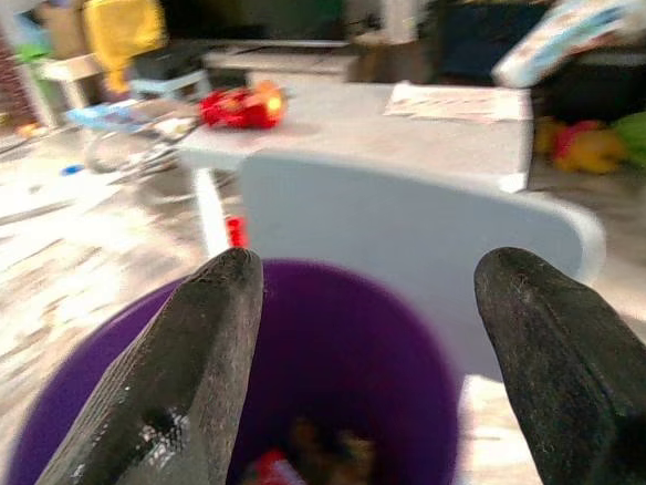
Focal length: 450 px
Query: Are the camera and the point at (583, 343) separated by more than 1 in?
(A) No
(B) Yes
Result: B
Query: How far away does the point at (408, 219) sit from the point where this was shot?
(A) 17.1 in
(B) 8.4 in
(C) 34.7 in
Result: A
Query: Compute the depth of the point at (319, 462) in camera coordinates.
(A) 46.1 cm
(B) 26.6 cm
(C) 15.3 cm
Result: A
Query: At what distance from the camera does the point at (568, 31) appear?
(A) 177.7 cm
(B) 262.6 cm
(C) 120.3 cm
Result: C
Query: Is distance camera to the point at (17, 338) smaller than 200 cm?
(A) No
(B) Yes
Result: B
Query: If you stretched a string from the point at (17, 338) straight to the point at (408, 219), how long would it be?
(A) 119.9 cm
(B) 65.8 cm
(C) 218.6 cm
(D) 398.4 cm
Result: A
